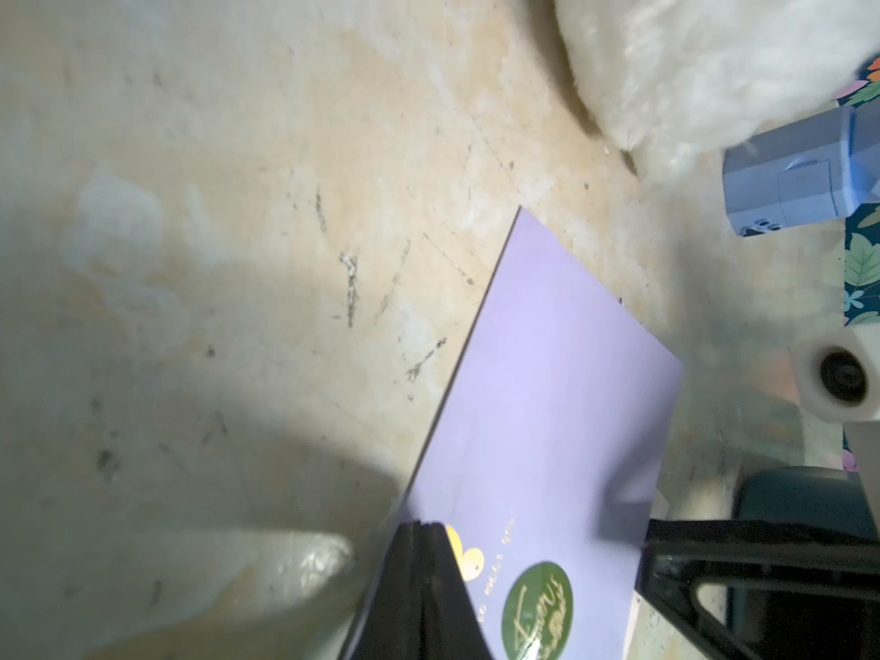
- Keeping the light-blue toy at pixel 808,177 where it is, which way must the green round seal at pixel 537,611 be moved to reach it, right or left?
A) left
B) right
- B) right
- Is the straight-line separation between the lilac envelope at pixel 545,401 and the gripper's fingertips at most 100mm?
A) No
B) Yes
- B) Yes
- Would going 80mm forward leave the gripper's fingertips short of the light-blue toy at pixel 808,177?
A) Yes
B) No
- A) Yes
